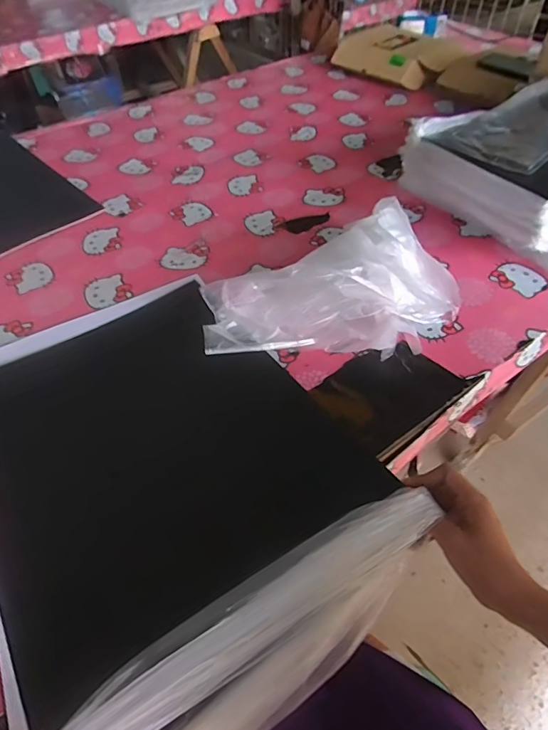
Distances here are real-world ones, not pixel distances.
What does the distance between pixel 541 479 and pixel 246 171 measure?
52.98 inches

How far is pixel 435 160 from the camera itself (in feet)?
2.60

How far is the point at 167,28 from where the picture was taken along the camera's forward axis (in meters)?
2.20

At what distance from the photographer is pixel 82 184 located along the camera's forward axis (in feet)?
3.31

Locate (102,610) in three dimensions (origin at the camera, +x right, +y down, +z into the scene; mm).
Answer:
(-207, 296, 547)

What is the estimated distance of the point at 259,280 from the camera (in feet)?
2.19

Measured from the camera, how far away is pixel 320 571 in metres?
0.38

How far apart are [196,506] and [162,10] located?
2.40m

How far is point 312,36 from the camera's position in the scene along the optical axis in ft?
7.58

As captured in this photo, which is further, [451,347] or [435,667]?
[435,667]

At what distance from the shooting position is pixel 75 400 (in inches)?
23.60

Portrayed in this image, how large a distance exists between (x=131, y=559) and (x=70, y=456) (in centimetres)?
15.5

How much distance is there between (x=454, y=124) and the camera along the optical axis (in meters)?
0.81

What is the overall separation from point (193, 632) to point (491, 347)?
0.53m

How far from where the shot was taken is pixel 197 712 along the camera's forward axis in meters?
0.34

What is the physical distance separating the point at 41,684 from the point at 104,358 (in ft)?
1.24

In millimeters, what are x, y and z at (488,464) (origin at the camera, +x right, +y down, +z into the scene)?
(710, 329, 1498)

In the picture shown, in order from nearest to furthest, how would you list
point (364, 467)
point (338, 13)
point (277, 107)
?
point (364, 467), point (277, 107), point (338, 13)

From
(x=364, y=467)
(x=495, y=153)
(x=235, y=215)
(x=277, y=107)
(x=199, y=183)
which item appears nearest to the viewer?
(x=364, y=467)

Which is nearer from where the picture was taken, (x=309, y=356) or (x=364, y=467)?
(x=364, y=467)

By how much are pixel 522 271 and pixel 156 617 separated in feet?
2.49

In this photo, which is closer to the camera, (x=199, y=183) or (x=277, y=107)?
(x=199, y=183)

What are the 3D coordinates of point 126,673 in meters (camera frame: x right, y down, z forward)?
(-0.109, 0.228, 0.334)
